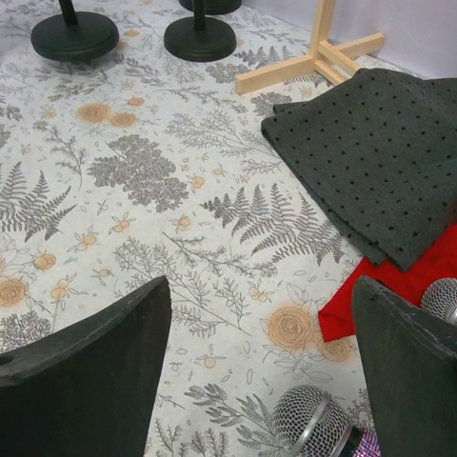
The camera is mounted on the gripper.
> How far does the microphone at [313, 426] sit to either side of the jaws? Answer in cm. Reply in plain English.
My estimate is 3.5 centimeters to the right.
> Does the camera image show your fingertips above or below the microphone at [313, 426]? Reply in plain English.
In the camera image, the fingertips are above the microphone at [313, 426].
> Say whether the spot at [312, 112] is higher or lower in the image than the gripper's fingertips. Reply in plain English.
The spot at [312, 112] is higher in the image.
